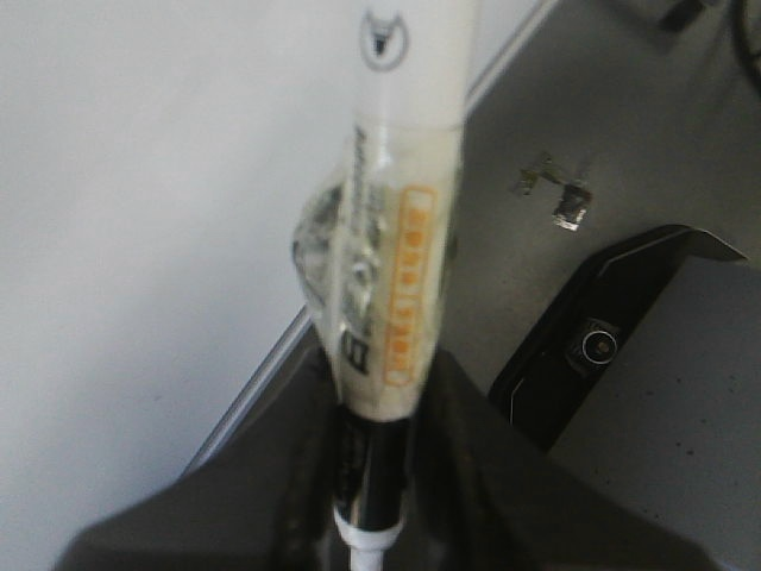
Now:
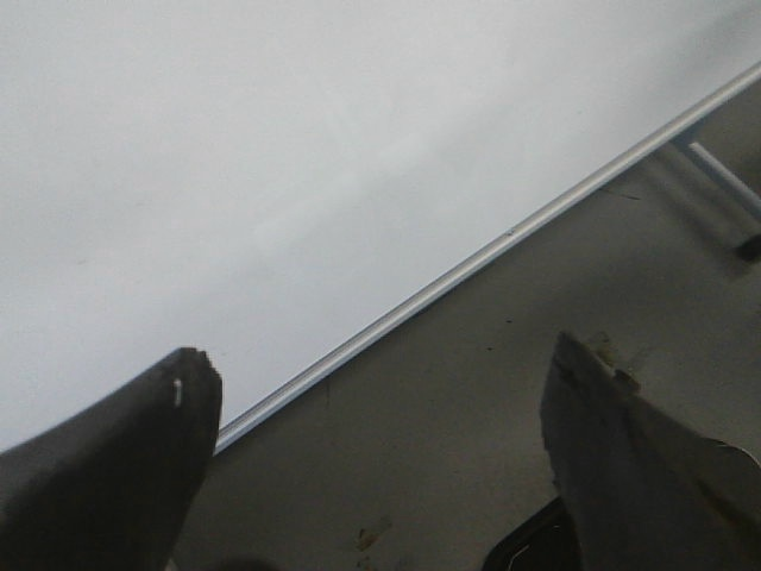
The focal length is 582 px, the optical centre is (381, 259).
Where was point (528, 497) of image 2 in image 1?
[510, 333]
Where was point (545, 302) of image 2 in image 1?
[482, 139]
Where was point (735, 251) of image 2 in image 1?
[661, 25]
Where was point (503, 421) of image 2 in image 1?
[470, 271]
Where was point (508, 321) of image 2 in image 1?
hidden
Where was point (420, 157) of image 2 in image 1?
[309, 85]
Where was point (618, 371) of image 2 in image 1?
[568, 186]
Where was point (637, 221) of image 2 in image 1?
[557, 20]
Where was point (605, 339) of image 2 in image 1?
[550, 159]
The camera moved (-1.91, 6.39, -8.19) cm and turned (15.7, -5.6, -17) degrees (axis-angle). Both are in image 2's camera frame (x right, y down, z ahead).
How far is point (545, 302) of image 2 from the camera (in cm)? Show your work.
Match in image 1: (482, 139)
Lens distortion: small
Without the rotation = (482, 139) rotated by (-15.7, 5.6, 17) degrees = (547, 341)
Parallax in y = 341 - 302 = 39 px
Pixels from centre = 341 - 259 = 82 px
Depth = (focal length · move down - pixels from centre · move ahead) / parallax = (582 · 6.39 - 82 · (-8.19)) / 39 = (3718.98 - (-671.58)) / 39 = 4390.56 / 39 = 112.6 cm
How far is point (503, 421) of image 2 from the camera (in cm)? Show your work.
Match in image 1: (470, 271)
Lens distortion: small
Without the rotation = (470, 271) rotated by (-15.7, 5.6, 17) degrees = (502, 472)
Parallax in y = 472 - 421 = 51 px
Pixels from centre = 472 - 259 = 213 px
Depth = (focal length · move down - pixels from centre · move ahead) / parallax = (582 · 6.39 - 213 · (-8.19)) / 51 = (3718.98 - (-1744.47)) / 51 = 5463.45 / 51 = 107.1 cm
